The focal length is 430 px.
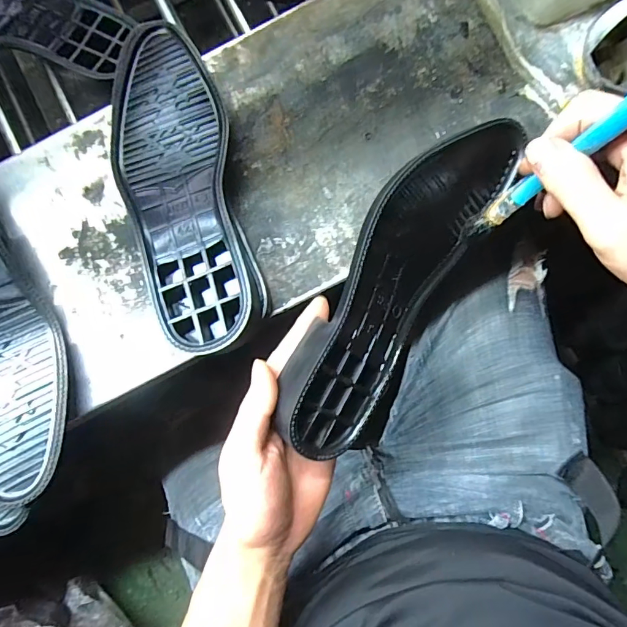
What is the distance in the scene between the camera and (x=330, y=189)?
359 millimetres

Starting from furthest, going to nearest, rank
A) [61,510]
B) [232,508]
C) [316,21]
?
[61,510]
[316,21]
[232,508]

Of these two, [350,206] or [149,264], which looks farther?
[350,206]

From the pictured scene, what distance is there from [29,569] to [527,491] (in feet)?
3.143

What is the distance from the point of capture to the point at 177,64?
14.29 inches

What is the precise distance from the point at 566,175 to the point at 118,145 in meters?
0.327

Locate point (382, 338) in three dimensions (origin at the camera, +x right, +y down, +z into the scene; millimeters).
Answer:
(49, 18, 309)

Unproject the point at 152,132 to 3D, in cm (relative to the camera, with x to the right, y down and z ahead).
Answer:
(-13.4, -15.1, 35.4)

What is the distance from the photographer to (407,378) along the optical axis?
533 millimetres

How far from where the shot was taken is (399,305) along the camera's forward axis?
31.9 cm

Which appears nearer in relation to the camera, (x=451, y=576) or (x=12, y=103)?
(x=451, y=576)

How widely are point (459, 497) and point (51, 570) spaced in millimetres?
928

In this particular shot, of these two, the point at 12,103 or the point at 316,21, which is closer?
the point at 316,21

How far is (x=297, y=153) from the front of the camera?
362 millimetres

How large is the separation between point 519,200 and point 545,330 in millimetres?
249

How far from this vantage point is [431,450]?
0.464 m

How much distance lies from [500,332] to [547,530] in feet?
0.631

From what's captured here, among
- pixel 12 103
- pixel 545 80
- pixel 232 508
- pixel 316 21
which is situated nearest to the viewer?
pixel 232 508

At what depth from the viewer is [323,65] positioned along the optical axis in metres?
0.368

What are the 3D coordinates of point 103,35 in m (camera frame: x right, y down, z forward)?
(-0.195, -0.258, 0.393)

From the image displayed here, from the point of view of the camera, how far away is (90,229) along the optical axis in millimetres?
366

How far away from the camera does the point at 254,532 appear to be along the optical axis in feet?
0.897

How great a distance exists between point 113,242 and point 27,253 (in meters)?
0.077
